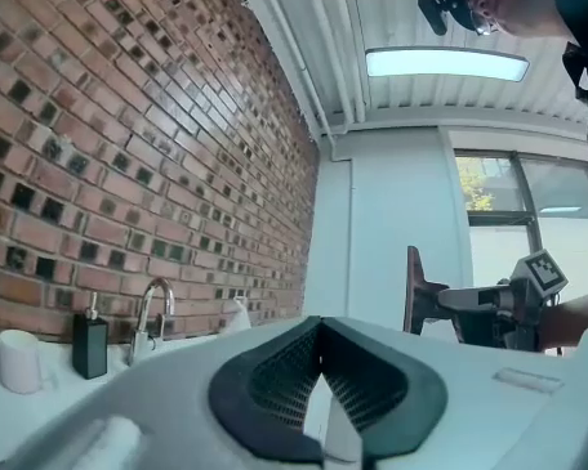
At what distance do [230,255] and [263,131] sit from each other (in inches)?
27.65

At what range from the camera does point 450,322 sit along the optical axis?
1.148 m

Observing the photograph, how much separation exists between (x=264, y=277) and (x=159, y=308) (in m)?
0.640

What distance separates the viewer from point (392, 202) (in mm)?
1584

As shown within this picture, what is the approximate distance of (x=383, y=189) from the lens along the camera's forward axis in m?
1.648

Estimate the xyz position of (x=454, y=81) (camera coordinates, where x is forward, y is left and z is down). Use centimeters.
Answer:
(116.7, -150.4, -147.0)

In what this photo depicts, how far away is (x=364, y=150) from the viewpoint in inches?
72.44

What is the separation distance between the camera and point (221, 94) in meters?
0.705

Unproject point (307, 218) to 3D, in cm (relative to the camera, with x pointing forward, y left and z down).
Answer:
(172.0, -11.9, -14.9)

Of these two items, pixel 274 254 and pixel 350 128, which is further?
pixel 350 128

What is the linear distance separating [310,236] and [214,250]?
44.17 inches

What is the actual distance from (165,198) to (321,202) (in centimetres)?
148.1

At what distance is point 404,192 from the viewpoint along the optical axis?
156.5cm

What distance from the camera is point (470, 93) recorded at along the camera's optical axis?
1.199 metres

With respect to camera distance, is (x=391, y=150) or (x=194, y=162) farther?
(x=391, y=150)

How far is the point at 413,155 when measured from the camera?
1614 millimetres

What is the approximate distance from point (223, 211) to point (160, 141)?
0.367 metres

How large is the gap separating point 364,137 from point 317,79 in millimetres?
782

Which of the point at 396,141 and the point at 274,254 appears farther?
the point at 396,141

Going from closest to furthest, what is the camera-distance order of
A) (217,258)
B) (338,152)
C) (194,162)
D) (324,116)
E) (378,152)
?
(194,162), (217,258), (324,116), (378,152), (338,152)

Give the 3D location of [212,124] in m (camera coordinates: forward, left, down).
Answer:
(0.692, 0.337, -0.436)

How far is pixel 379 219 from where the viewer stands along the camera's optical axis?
5.225ft

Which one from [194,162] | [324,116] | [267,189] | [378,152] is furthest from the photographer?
[378,152]
